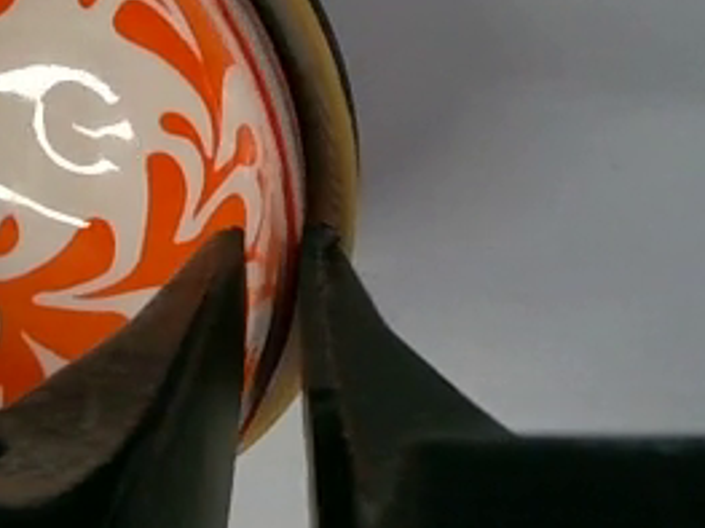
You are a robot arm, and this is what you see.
Measured in 3D, the distance from the spot at 245,57 to the spot at 95,229 is 0.06 meters.
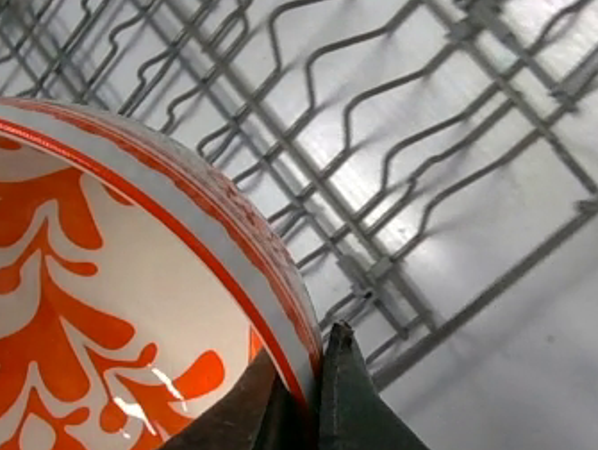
Measured in 3D, the distance from the spot at 548,18 to the spot at 409,333 is 0.16 meters.
